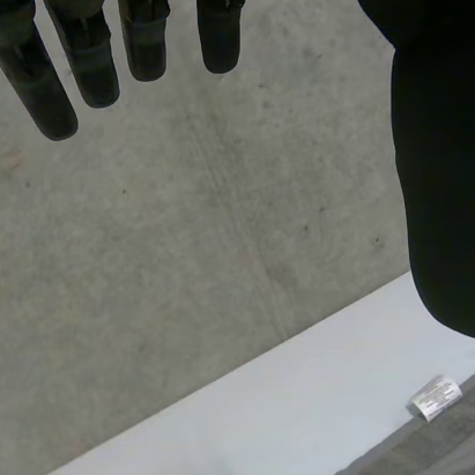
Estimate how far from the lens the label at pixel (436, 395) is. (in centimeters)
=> Looks like 45.4 centimeters.
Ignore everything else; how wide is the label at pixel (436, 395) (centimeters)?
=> Probably around 3.2 centimeters.
